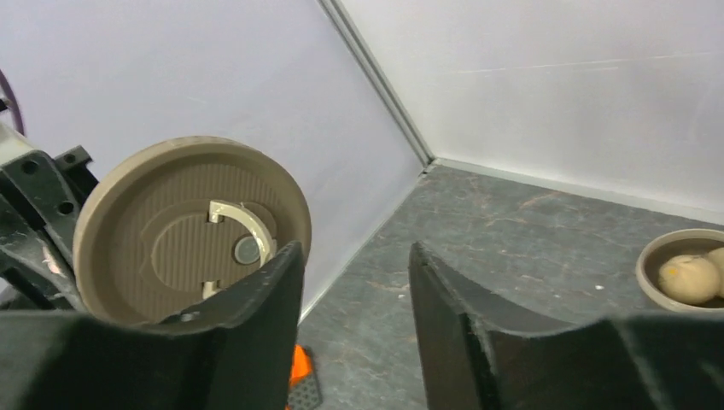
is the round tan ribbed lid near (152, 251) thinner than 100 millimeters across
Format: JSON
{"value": true}
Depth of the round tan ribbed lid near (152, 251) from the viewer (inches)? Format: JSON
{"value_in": 6.8}
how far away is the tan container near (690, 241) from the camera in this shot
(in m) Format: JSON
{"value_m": 0.451}
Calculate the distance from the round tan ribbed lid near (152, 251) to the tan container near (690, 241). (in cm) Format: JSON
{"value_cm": 57.6}
